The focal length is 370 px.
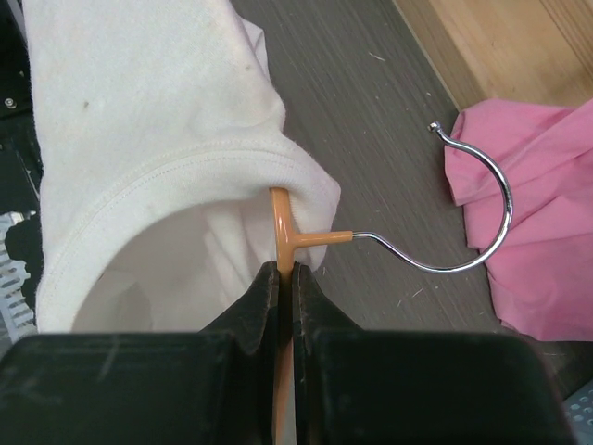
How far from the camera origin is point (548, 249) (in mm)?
417

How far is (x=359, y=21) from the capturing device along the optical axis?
0.49 m

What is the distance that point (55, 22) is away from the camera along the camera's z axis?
161 mm

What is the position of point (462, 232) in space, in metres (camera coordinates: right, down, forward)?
(0.212, 0.007, 0.449)

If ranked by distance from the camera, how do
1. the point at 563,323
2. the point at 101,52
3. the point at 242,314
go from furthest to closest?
the point at 563,323
the point at 101,52
the point at 242,314

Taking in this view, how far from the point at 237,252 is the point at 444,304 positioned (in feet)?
1.14

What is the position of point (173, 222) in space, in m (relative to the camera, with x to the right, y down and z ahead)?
(-0.051, -0.002, 0.157)

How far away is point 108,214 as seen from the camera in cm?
14.7

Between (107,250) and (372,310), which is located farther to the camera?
(372,310)

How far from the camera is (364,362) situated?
0.03 metres

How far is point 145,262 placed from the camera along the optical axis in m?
0.17

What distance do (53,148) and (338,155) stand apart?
33.2cm

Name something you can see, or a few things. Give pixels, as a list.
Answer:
- hanger (283, 227)
- silver hook (506, 214)

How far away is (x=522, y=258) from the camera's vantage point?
0.43 metres

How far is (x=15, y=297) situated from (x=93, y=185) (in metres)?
0.29

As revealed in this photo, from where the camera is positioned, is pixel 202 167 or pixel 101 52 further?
pixel 101 52

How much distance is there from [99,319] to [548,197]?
1.519ft

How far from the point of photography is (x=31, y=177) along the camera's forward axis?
385mm
